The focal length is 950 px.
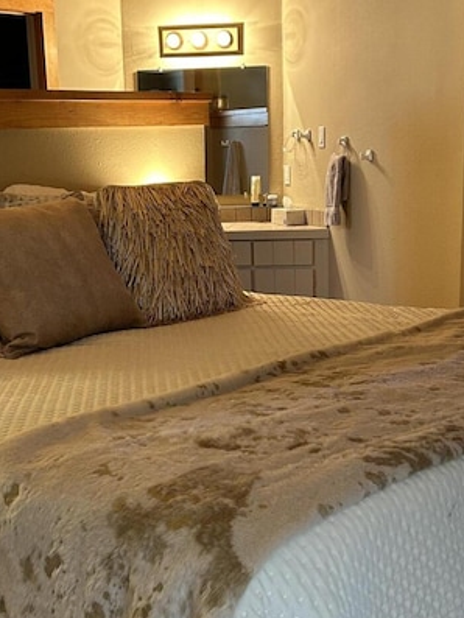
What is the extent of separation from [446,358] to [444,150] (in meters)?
2.54

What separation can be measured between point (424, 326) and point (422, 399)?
0.71 meters

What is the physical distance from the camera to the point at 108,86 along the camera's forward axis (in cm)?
547

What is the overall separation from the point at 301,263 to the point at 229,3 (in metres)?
1.81

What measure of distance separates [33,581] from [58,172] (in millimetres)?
2242

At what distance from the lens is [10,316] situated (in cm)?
225

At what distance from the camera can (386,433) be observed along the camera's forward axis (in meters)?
1.51

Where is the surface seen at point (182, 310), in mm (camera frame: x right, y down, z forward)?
(-136, 7, 2630)

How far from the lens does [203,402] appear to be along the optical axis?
1.78 metres

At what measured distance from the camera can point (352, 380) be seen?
74.1 inches

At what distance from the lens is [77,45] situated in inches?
209

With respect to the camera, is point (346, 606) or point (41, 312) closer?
point (346, 606)

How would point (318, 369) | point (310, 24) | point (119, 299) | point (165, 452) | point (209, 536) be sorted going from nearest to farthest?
point (209, 536) → point (165, 452) → point (318, 369) → point (119, 299) → point (310, 24)

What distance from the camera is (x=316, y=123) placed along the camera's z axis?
17.1 ft

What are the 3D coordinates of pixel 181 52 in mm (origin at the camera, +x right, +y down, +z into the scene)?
(-286, -1435, 5433)

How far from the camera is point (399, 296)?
4.73 meters

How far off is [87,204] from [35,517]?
145cm

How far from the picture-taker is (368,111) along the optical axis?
15.7ft

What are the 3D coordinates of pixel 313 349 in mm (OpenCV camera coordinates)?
(186, 94, 2150)

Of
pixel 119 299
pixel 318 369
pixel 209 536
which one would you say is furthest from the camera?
pixel 119 299

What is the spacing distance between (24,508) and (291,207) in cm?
411

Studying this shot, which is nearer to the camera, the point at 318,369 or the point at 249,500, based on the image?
the point at 249,500

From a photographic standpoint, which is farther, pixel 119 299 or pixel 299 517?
pixel 119 299
